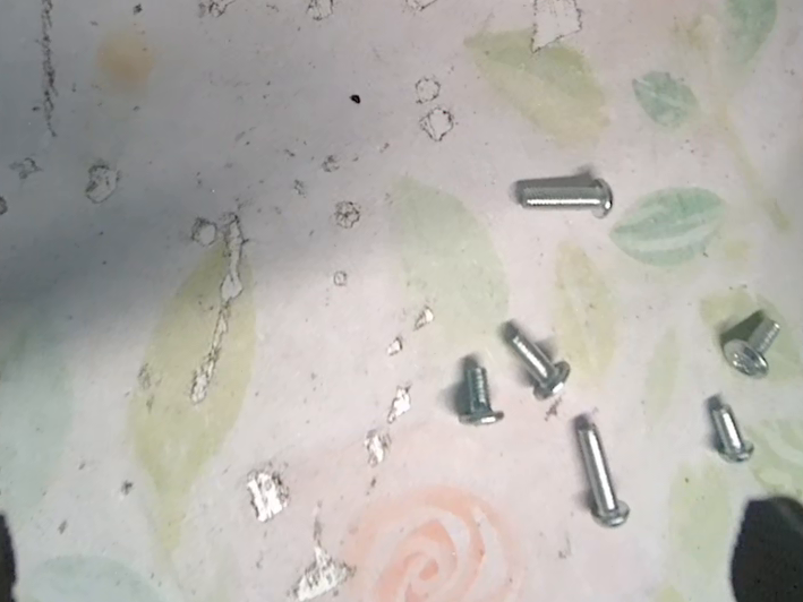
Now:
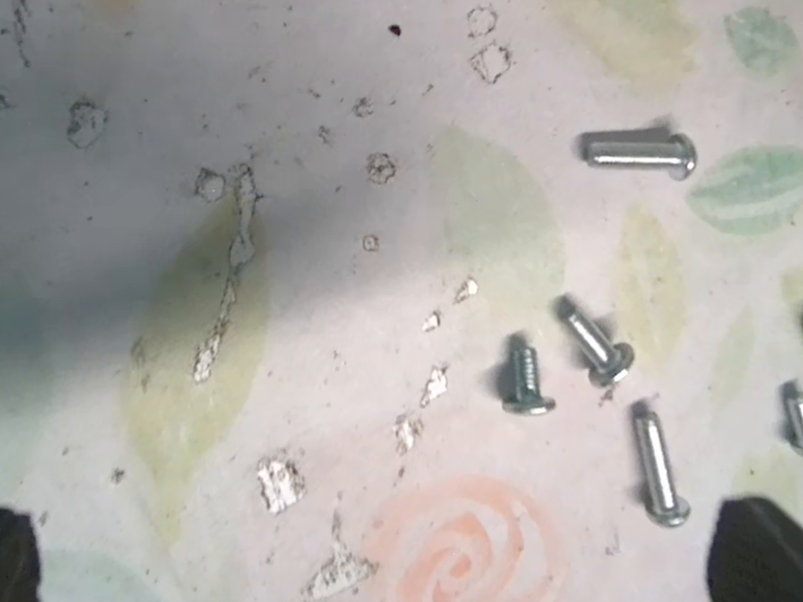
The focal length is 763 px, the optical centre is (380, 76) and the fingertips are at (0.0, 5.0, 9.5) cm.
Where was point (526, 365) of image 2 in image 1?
[477, 382]
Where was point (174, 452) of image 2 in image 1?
[175, 465]
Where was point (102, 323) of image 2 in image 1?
[114, 351]
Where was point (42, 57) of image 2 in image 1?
[66, 128]
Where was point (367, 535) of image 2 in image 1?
[345, 541]
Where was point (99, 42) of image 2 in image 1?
[113, 115]
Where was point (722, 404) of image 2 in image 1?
[654, 417]
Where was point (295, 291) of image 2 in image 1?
[276, 321]
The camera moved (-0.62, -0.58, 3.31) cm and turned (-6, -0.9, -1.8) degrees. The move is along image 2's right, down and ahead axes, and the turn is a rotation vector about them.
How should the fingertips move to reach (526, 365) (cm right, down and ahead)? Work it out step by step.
Match in image 1: (477, 382)
Lens distortion: small
Without the rotation = (477, 382) rotated by (6, 0.9, 1.8) degrees = (477, 296)
Shift in y = 296 − 365 = -69 px
Pixels from centre = 296 − 76 = 220 px
Depth = (focal length × move down − pixels from centre × move ahead) ÷ shift = (763 × (-0.58) − 220 × 3.31) ÷ (-69) = (-442.54 − 728.2) ÷ (-69) = -1170.74 ÷ (-69) = 17.0 cm
Right of the camera ≈ 3.2 cm
Down from the camera ≈ 6.0 cm
From the fingertips = (right, down, depth) − fingertips = (3.2, 6.0, 17.0) − (0.0, 5.0, 9.5) = (3.2, 1.0, 7.5) cm
If I closed now, would that point be between the fingertips? no
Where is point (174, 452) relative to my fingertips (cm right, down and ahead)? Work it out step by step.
Match in image 1: (175, 465)
Lens distortion: small
Without the rotation = (175, 465) rotated by (6, 0.9, 1.8) degrees = (186, 362)
Shift in y = 362 − 452 = -90 px
Pixels from centre = 362 − 76 = 286 px
Depth = (focal length × move down − pixels from centre × move ahead) ÷ shift = (763 × (-0.58) − 286 × 3.31) ÷ (-90) = (-442.54 − 946.66) ÷ (-90) = -1389.2 ÷ (-90) = 15.4 cm
Right of the camera ≈ -4.1 cm
Down from the camera ≈ 7.1 cm
From the fingertips = (right, down, depth) − fingertips = (-4.1, 7.1, 15.4) − (0.0, 5.0, 9.5) = (-4.1, 2.1, 5.9) cm
If I closed now, would that point be between the fingertips? no
